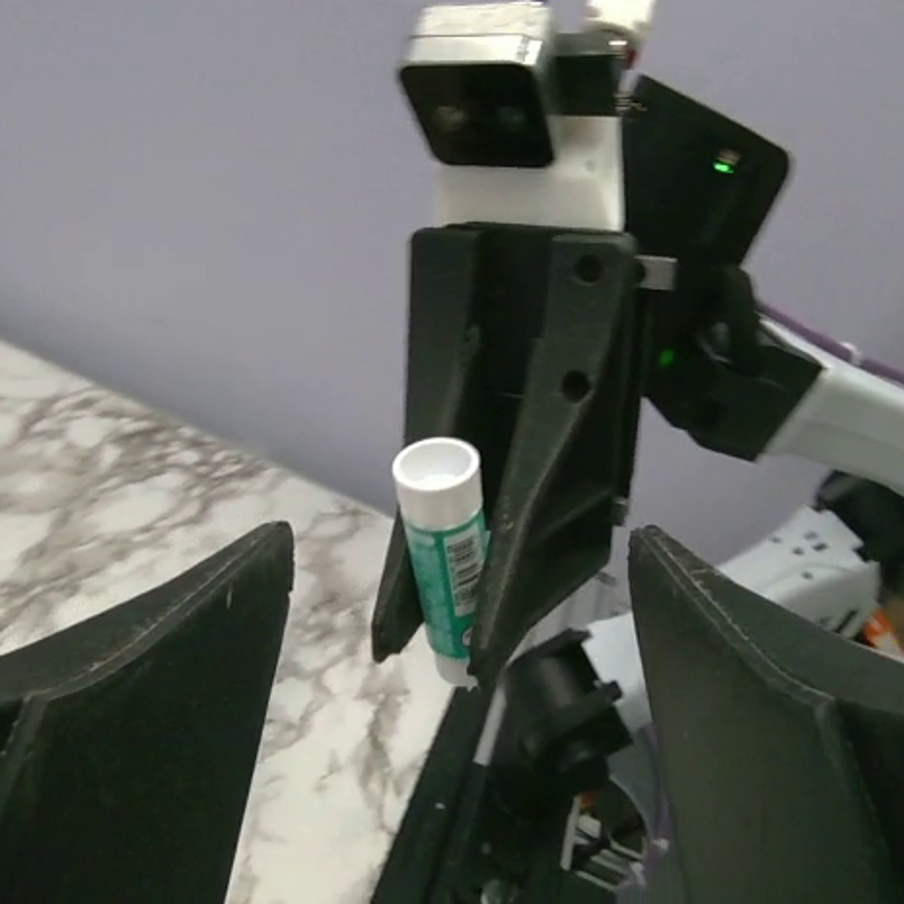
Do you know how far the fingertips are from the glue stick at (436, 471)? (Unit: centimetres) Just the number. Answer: 3.4
